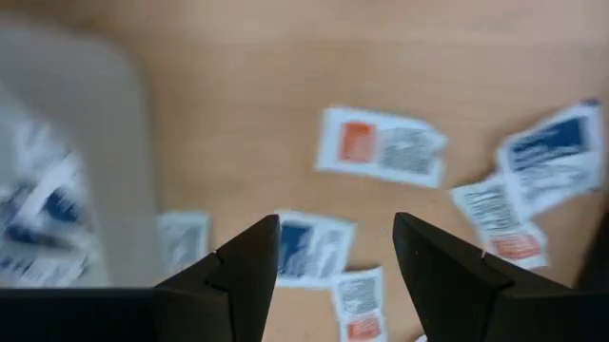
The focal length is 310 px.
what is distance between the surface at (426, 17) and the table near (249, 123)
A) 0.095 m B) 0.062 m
A
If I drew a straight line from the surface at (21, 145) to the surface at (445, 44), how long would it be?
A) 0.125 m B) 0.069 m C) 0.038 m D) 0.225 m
D
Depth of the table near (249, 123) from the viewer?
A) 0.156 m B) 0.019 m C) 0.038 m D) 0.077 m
A
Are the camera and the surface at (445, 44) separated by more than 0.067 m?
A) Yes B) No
A
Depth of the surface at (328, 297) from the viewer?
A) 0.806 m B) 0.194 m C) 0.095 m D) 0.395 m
B
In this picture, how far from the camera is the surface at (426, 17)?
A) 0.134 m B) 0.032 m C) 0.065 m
A
